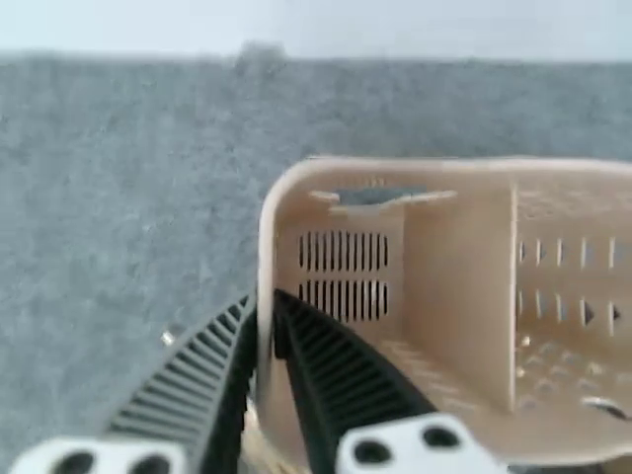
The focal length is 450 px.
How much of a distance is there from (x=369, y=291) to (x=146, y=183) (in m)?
0.154

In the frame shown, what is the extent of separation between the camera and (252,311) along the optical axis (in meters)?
0.118

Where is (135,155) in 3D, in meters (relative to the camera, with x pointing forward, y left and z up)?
(0.285, 0.109, 0.049)

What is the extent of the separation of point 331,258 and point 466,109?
15.2cm

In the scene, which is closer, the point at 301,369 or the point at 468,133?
the point at 301,369

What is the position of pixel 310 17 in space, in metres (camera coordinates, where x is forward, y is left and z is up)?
(0.307, -0.002, 0.147)

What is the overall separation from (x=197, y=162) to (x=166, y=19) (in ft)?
0.329

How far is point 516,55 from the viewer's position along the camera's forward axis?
31.2 centimetres

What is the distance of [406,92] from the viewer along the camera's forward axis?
30.6 cm

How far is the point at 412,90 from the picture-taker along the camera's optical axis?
0.307 meters

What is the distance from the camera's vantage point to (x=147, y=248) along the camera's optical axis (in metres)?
0.274

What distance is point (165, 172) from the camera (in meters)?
0.284

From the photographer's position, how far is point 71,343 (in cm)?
26.1

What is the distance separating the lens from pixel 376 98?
11.99 inches

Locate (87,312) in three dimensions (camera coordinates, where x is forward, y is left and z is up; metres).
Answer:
(0.264, 0.129, -0.047)

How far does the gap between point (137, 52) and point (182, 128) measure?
0.212 feet

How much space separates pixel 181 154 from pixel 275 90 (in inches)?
2.99

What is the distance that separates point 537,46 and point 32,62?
0.342 meters

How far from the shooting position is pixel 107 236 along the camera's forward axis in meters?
0.274

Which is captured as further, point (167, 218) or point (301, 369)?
point (167, 218)
